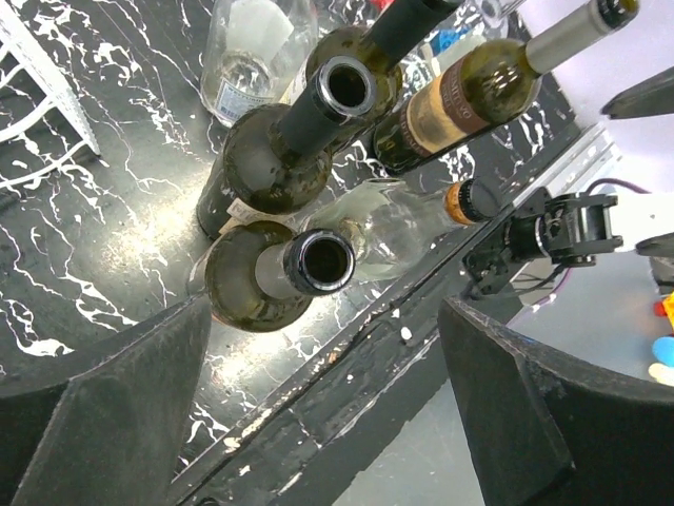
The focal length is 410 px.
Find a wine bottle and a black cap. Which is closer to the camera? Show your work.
Wine bottle: pixel (260, 274), depth ≈ 22.0 cm
Black cap: pixel (480, 197), depth ≈ 25.2 cm
Compare the depths: 22.0 < 25.2
Answer: wine bottle
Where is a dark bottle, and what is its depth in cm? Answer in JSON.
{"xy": [380, 46], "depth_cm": 25.5}
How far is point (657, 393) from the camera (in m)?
0.065
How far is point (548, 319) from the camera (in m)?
0.611
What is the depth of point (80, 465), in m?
0.071
